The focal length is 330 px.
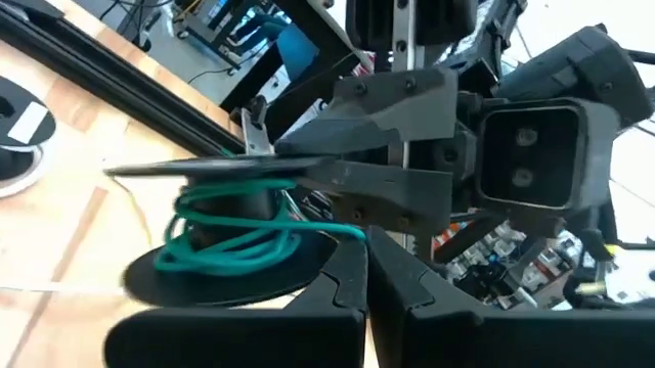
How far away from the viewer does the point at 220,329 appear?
0.034 metres

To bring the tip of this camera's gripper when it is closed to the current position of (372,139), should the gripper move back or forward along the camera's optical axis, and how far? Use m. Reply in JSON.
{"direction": "forward", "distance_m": 0.030}

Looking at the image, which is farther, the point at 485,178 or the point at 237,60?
the point at 237,60

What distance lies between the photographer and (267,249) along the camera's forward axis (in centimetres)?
11.2

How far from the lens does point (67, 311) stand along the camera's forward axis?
0.185m

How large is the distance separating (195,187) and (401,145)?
90 millimetres

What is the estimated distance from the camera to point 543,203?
14.7 cm

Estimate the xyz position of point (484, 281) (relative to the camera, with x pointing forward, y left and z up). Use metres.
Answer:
(0.803, -0.376, -0.230)

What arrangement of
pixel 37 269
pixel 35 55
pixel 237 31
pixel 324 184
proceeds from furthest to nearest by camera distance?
pixel 237 31
pixel 35 55
pixel 37 269
pixel 324 184

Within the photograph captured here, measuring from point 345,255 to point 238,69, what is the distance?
3512 mm

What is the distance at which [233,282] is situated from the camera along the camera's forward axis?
104 mm

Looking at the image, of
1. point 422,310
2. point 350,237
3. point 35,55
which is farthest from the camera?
point 35,55

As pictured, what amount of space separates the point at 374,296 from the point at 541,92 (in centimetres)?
18.4

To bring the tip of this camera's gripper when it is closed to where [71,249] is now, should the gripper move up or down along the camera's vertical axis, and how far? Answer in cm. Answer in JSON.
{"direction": "down", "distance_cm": 2.1}

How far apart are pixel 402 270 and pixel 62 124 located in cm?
31.9

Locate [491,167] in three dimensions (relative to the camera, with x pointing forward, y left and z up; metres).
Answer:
(0.162, -0.079, 0.010)

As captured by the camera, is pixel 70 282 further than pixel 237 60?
No

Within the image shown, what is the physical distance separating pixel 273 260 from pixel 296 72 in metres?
0.780

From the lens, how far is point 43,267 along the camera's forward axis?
191 mm

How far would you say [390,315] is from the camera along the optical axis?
69 millimetres

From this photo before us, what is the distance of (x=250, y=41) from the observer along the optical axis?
10.431 feet

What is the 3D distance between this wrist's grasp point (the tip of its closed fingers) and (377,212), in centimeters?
5.3

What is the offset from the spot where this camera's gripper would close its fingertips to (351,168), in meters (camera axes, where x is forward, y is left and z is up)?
(0.026, 0.001, 0.027)

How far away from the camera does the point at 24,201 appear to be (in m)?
0.207

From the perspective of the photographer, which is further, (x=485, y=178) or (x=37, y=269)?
(x=37, y=269)

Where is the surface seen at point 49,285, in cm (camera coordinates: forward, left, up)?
(18.6, 15.9, -5.6)

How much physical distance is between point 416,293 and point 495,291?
0.858 metres
